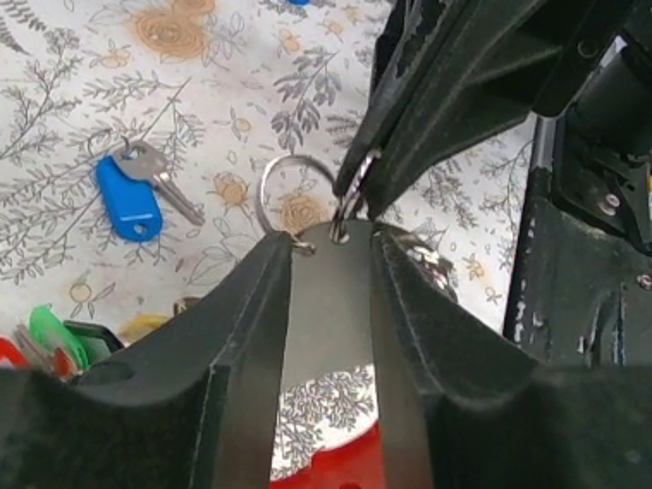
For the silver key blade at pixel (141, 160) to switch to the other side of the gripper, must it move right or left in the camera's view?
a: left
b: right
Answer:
b
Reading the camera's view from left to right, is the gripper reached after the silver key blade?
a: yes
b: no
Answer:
a
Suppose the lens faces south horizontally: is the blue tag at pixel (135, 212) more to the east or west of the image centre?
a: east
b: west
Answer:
a
